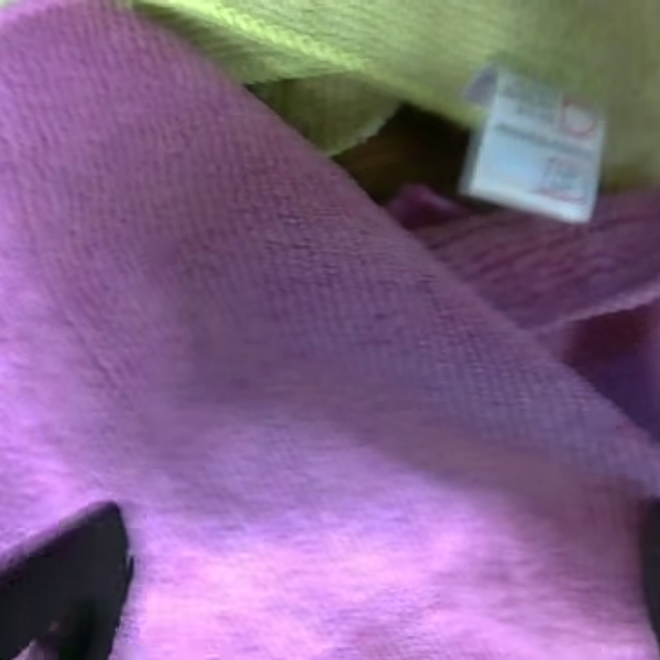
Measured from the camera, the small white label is 100 mm away.
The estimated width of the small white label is 22 mm.
